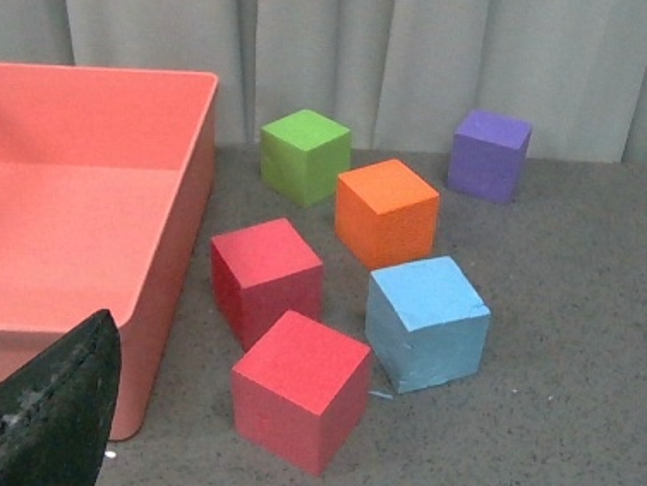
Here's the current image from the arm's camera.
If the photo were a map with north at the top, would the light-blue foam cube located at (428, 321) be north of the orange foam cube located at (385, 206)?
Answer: no
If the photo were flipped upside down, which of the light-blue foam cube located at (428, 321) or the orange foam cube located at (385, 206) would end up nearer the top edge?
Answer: the light-blue foam cube
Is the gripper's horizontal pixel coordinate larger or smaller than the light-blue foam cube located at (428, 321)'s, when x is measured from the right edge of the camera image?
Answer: larger
